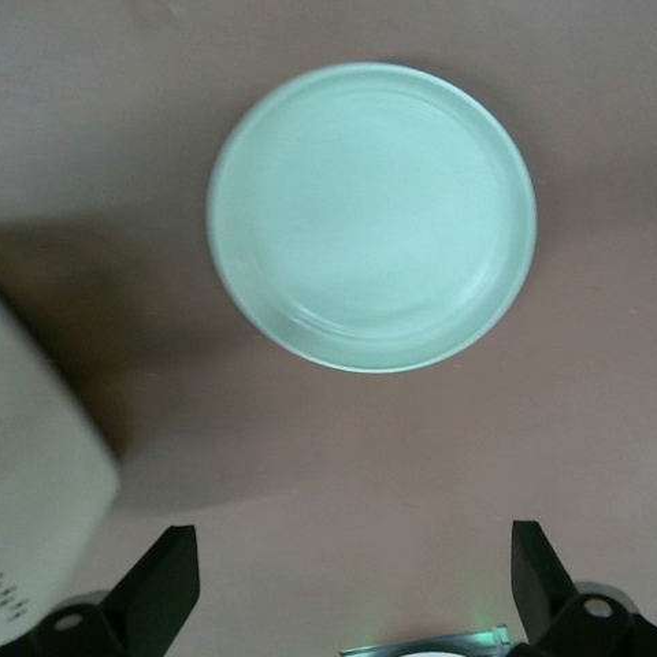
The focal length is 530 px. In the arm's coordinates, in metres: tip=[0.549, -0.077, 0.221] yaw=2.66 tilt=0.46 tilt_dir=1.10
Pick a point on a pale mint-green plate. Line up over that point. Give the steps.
Pale mint-green plate: at (374, 211)
Where the gripper would land: (371, 254)
Offset right in the image ≈ 0.003 m
Offset up in the image ≈ 0.029 m
Image right, in the arm's axes = (cos(yaw), sin(yaw)) = (cos(2.66), sin(2.66)) = (-0.886, 0.463)
Image up, in the arm's axes = (-sin(yaw), cos(yaw)) = (-0.463, -0.886)
Move = offset right × image right + offset up × image up = 0.003 × (-0.886, 0.463) + 0.029 × (-0.463, -0.886) = (-0.016, -0.024) m
New position = tip + move = (0.549, -0.077) + (-0.016, -0.024) = (0.533, -0.101) m
Distance to move = √((-0.016)² + (-0.024)²) = 0.029 m
Already lined up (within 0.02 m)? 0.029 ≥ 0.02, so no
